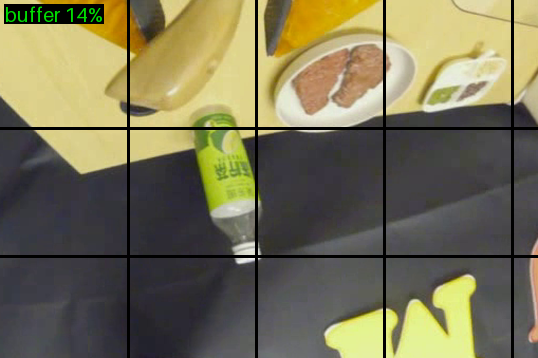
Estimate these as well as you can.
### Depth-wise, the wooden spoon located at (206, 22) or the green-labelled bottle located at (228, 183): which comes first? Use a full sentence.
In the depth comparison of the wooden spoon located at (206, 22) and the green-labelled bottle located at (228, 183), the closer one is the wooden spoon.

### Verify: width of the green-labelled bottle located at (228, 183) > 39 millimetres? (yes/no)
Yes

